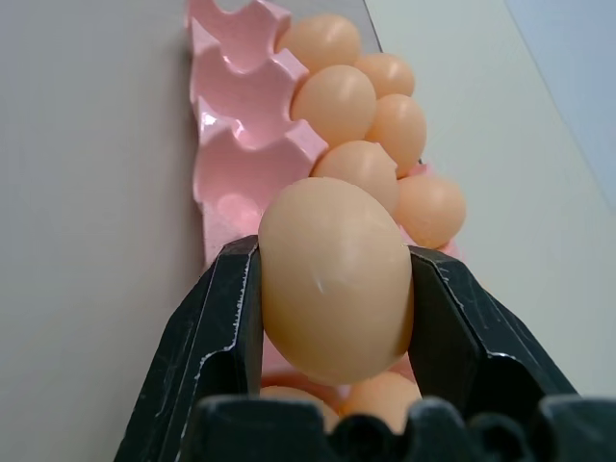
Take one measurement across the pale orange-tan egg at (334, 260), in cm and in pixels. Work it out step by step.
Real span ≈ 4.8 cm
Endpoints: (330, 178), (342, 384)
Span in pixels = √((342 − 330)² + (384 − 178)²) = 206 px
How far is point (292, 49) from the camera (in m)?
0.20
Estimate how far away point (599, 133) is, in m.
0.49
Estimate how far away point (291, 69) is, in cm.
18.7
